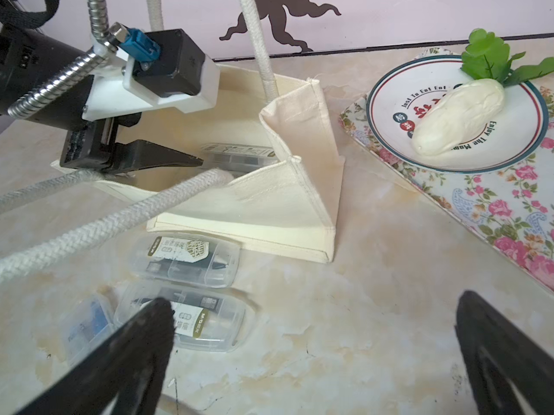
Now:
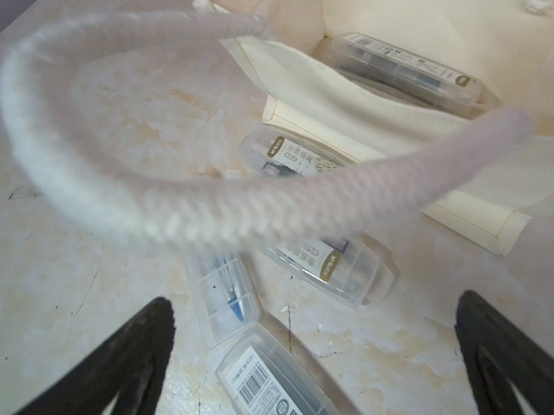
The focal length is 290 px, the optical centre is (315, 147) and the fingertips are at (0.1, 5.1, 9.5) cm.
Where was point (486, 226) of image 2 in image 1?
[316, 246]
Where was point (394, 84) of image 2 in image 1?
[233, 169]
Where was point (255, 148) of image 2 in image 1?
[139, 254]
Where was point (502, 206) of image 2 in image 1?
[315, 226]
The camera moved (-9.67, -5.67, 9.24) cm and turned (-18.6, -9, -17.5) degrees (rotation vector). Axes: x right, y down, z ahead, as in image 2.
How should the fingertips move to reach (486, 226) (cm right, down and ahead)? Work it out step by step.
In image 1: (316, 246)
Lens distortion: small
With the camera's turn undone = (316, 246) rotated by (18.6, 9, 17.5) degrees = (346, 153)
Parallax in x = 346 − 486 = -140 px
Pixels from centre = 346 − 315 = 31 px
Depth = (focal length × move right − pixels from centre × move ahead) / parallax = (290 × (-9.67) − 31 × 9.24) / (-140) = (-2804.3 − 286.44) / (-140) = -3090.74 / (-140) = 22.1 cm
Right of the camera ≈ 13.1 cm
Down from the camera ≈ 5.6 cm
Offset = (right, down, depth) − fingertips = (13.1, 5.6, 22.1) − (0.1, 5.1, 9.5) = (13.0, 0.5, 12.6) cm
Is that point where the fingertips would close? no
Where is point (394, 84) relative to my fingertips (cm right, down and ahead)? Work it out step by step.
In image 1: (233, 169)
Lens distortion: small
With the camera's turn undone = (233, 169) rotated by (18.6, 9, 17.5) degrees = (290, 56)
Parallax in x = 290 − 394 = -104 px
Pixels from centre = 290 − 315 = -25 px
Depth = (focal length × move right − pixels from centre × move ahead) / parallax = (290 × (-9.67) − (-25) × 9.24) / (-104) = (-2804.3 − (-231)) / (-104) = -2573.3 / (-104) = 24.7 cm
Right of the camera ≈ 6.7 cm
Down from the camera ≈ -5.0 cm
Offset = (right, down, depth) − fingertips = (6.7, -5.0, 24.7) − (0.1, 5.1, 9.5) = (6.6, -10.1, 15.2) cm
Is that point where the fingertips would close? no
